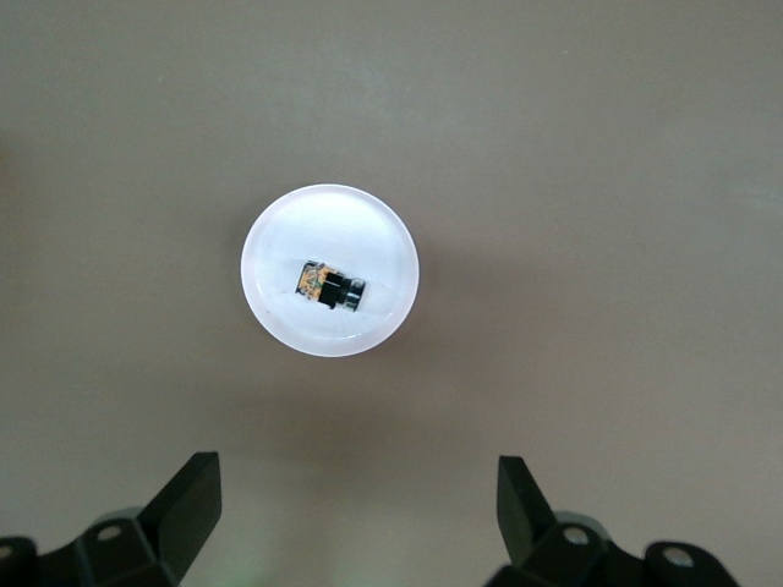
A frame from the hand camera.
How far must the jaws travel forward to reach the level of the white plate @ x=340, y=226? Give it in centimeters. 34
how far is the white plate @ x=340, y=226 off the gripper line vertically in the hand cam
Give it in centimeters. Count up as positive. +9
Sideways move to line up with the white plate @ x=340, y=226, please. Give it in centimeters. Use signs: + is right. -4
